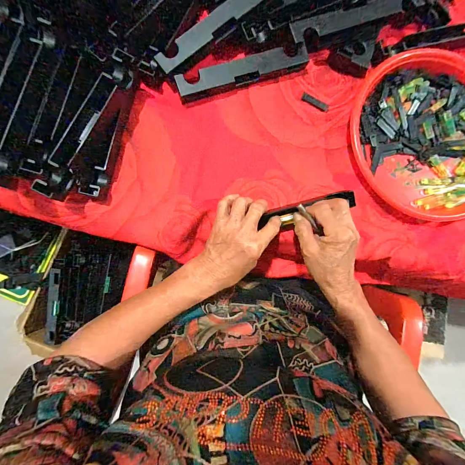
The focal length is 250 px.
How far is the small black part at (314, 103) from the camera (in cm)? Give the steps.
Edges: (301, 95), (328, 110)
Physical size: about 4.6 cm
Apparent size = sqrt((328 - 301)^2 + (110 - 95)^2) = 31 px
Distance from the camera = focal length * physical size / apparent size = 250 * 4.6 / 31 = 37.1 cm
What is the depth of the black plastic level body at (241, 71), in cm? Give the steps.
Edges: (176, 88), (307, 54)
Physical size: about 19.2 cm
Apparent size = sqrt((307 - 176)^2 + (88 - 54)^2) = 135 px
Distance from the camera = focal length * physical size / apparent size = 250 * 19.2 / 135 = 35.6 cm
